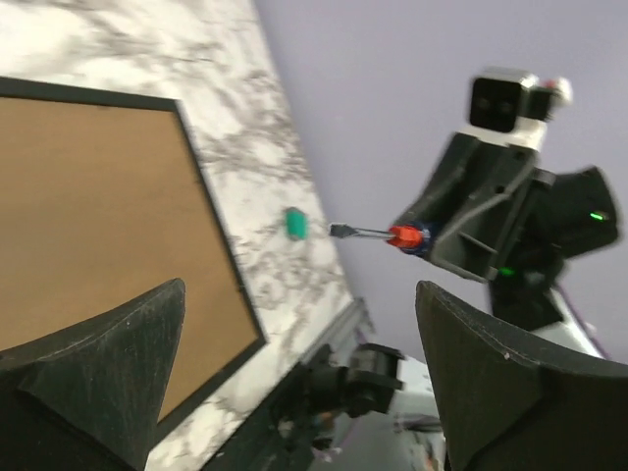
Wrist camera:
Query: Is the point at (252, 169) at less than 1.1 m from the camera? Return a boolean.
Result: true
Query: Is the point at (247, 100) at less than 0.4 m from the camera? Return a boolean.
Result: false
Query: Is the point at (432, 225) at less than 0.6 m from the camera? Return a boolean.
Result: true
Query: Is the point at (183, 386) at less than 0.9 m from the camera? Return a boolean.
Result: true
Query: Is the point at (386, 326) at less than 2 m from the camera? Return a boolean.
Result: true
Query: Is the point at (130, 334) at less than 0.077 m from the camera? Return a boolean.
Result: false
